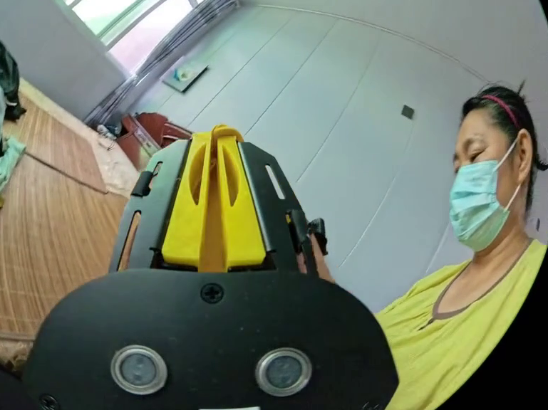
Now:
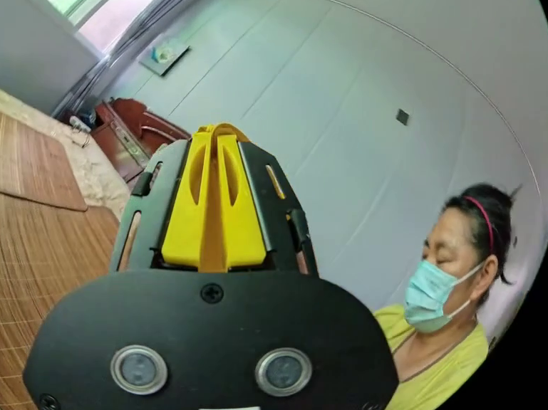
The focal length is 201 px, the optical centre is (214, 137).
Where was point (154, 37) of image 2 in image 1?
[176, 59]
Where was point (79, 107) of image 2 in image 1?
[106, 119]
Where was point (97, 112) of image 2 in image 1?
[122, 124]
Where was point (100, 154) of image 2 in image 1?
[123, 156]
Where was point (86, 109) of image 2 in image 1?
[113, 123]
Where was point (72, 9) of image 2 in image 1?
[104, 31]
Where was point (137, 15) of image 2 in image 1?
[161, 39]
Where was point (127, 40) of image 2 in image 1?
[152, 61]
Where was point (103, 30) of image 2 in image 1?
[131, 51]
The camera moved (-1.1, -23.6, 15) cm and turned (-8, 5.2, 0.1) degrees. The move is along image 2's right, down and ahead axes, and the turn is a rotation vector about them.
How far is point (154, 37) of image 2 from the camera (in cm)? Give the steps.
In image 1: (176, 59)
Lens distortion: too large to triangulate
Estimated depth ~ 297.5 cm
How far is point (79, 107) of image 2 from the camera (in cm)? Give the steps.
In image 1: (106, 119)
Lens distortion: too large to triangulate
Estimated depth ~ 258.7 cm
